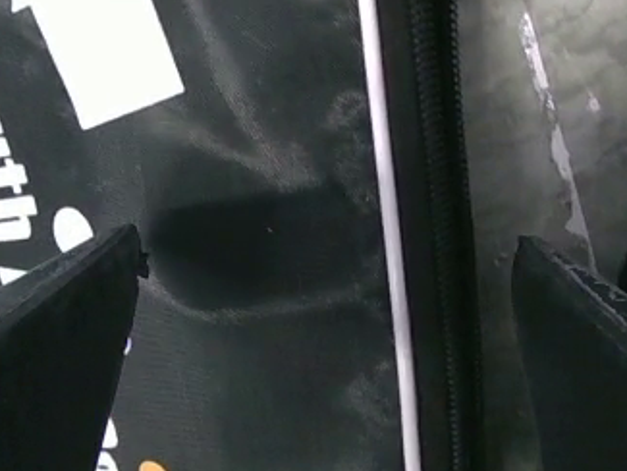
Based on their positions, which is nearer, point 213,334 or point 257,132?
point 257,132

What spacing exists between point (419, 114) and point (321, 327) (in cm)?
4.8

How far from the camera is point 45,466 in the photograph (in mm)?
112

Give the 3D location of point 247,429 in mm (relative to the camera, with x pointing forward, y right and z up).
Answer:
(173, -14, -42)

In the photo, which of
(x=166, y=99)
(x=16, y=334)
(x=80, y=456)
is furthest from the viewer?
(x=166, y=99)

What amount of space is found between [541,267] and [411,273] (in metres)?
0.025

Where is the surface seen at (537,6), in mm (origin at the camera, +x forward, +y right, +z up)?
(136, 42, 43)

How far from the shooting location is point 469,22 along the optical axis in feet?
0.465

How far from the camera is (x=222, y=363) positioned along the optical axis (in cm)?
16.9

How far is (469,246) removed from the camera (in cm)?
15.6

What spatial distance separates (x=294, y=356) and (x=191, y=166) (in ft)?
0.145

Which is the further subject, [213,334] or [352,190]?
[213,334]

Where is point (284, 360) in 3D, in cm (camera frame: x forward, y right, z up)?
(16.1, -0.6, -2.6)

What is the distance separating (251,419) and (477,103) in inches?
3.31

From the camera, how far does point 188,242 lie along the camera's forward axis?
0.520ft

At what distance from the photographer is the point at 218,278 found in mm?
159

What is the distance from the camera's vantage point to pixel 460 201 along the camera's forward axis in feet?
0.487

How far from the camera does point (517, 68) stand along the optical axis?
0.142 meters

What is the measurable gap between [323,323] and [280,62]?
52 mm

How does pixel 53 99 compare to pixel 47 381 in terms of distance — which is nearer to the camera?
pixel 47 381

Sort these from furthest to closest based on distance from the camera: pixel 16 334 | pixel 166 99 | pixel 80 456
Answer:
pixel 166 99, pixel 80 456, pixel 16 334

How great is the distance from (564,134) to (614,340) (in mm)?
62

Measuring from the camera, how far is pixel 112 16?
0.147 m
